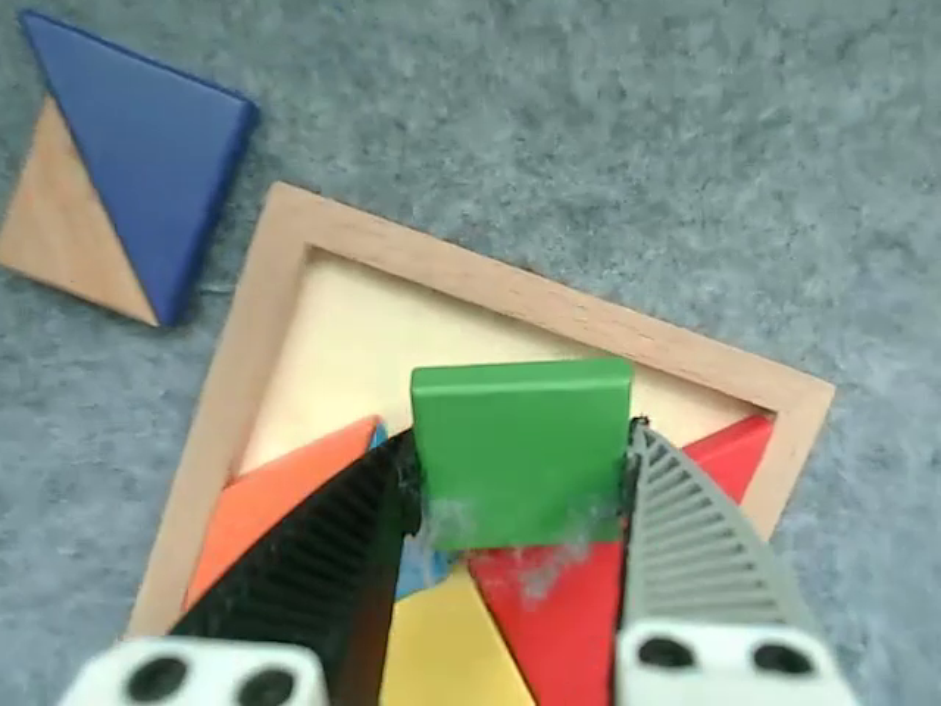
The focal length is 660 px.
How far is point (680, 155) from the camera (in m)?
0.138
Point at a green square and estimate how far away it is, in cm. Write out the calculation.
Location: (516, 412)
Edge pixels: (418, 458), (626, 455)
Size in the image = √((626 - 418)² + (458 - 455)²) = 208 px
True size ≈ 3.6 cm
Distance from the camera = focal length · true size / size in the image = 660 · 3.6 / 208 = 11.4 cm
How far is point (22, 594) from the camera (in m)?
0.146
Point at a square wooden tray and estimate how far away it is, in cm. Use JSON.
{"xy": [559, 303], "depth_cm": 13.2}
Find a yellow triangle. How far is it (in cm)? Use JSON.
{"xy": [441, 647], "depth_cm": 13.9}
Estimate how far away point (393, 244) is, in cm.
13.0
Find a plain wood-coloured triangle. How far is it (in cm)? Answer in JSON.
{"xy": [65, 227], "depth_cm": 12.8}
